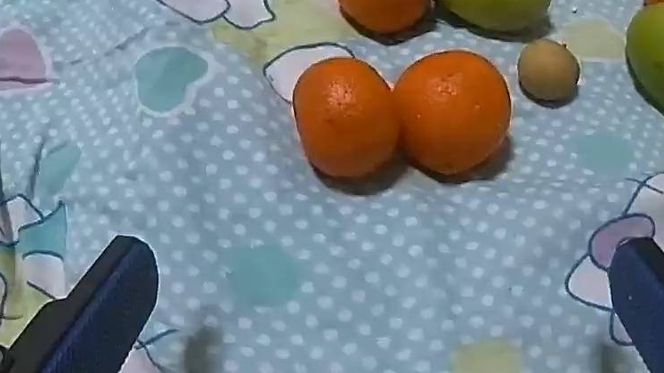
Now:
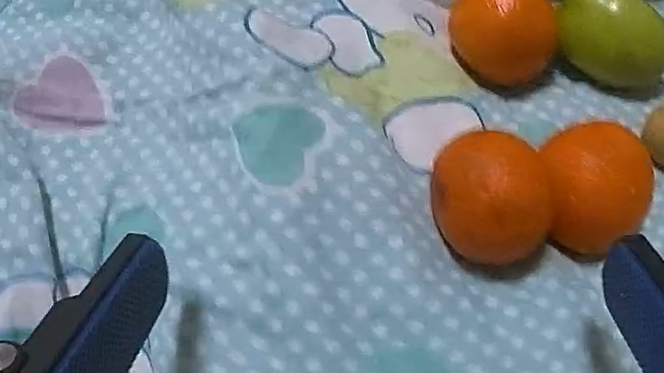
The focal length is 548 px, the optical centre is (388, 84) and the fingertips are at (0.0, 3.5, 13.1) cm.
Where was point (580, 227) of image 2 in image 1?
[431, 145]
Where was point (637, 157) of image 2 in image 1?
[487, 80]
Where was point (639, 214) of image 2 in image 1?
[497, 135]
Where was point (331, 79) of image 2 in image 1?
[219, 30]
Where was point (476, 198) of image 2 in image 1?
[317, 112]
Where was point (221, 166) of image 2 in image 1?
[125, 102]
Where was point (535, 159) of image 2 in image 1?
[375, 80]
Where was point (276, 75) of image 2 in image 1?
[168, 25]
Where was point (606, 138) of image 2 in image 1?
[457, 64]
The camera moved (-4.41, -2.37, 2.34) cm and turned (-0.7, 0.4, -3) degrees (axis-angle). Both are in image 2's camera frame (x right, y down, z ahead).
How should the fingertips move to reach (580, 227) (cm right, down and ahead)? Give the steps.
In image 1: (431, 145)
Lens distortion: too large to triangulate
Estimated depth ≈ 14.7 cm
Right of the camera ≈ 5.5 cm
Down from the camera ≈ 4.1 cm
From the fingertips = (right, down, depth) − fingertips = (5.5, 4.1, 14.7) − (0.0, 3.5, 13.1) = (5.5, 0.6, 1.6) cm
Between the fingers? no
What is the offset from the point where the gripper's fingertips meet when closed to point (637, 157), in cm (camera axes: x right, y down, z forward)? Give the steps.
In image 1: (487, 80)
Lens distortion: too large to triangulate
Estimated depth ≈ 15.2 cm
Right of the camera ≈ 7.5 cm
Down from the camera ≈ 2.2 cm
From the fingertips = (right, down, depth) − fingertips = (7.5, 2.2, 15.2) − (0.0, 3.5, 13.1) = (7.5, -1.3, 2.1) cm
Between the fingers? no
